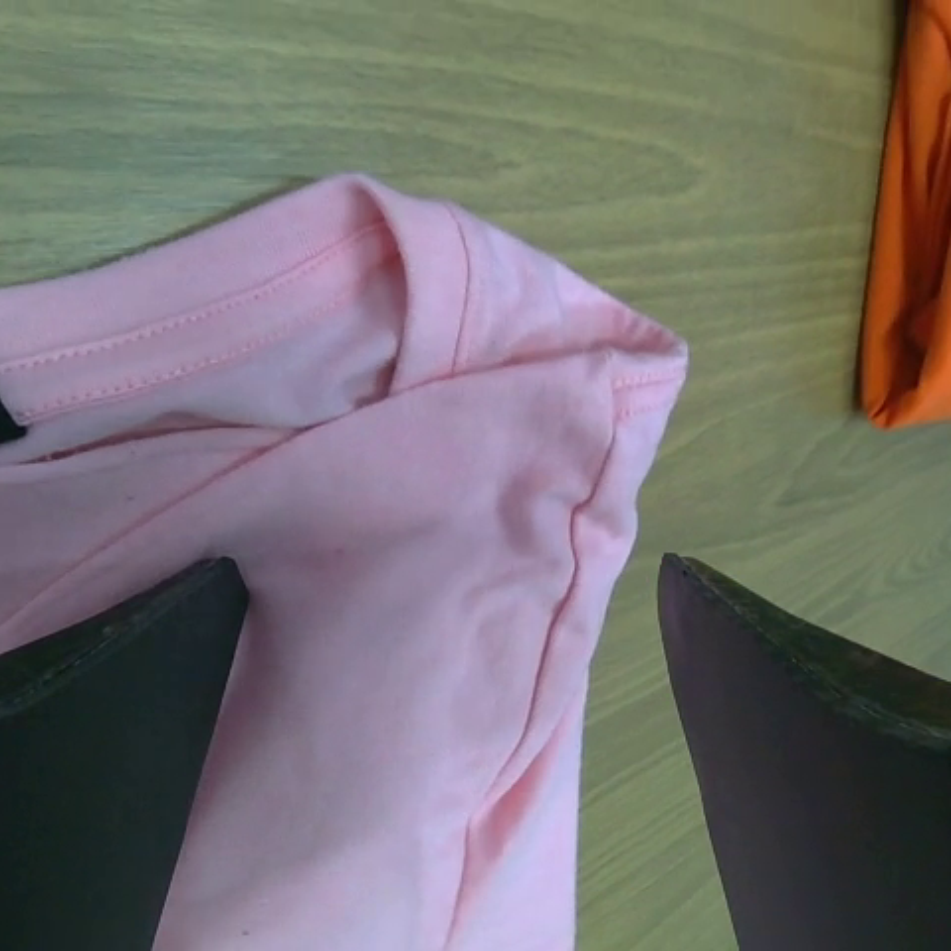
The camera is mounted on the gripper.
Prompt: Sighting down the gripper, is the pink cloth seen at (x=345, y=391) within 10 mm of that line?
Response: no

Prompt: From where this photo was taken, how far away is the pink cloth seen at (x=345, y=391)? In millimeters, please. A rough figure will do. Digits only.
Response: 151

